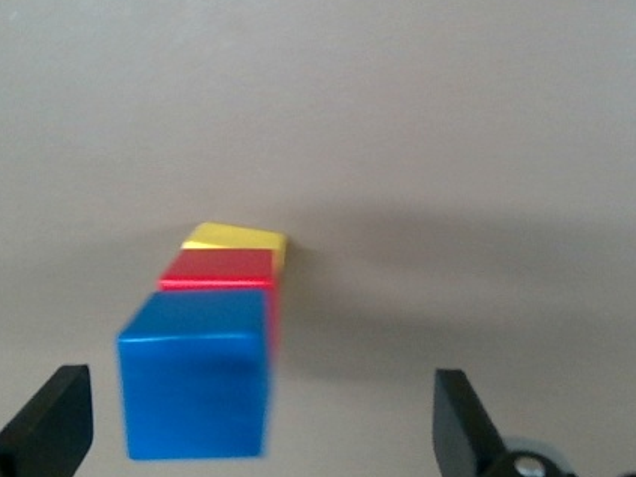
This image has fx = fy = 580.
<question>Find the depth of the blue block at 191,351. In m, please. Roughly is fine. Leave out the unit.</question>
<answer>0.20</answer>
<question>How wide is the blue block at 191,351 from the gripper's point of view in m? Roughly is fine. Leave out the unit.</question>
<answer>0.05</answer>
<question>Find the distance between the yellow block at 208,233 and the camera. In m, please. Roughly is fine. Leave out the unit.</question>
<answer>0.32</answer>
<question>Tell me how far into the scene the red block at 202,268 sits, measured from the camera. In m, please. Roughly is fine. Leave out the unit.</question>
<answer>0.26</answer>
